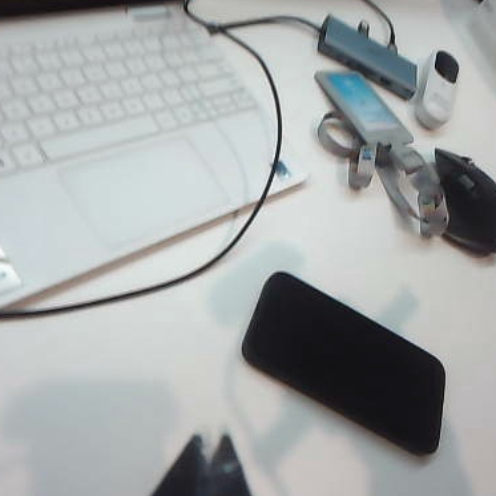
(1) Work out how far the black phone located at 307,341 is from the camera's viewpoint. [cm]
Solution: 43 centimeters from the camera.
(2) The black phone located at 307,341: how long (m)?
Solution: Around 0.16 meters, longest side.
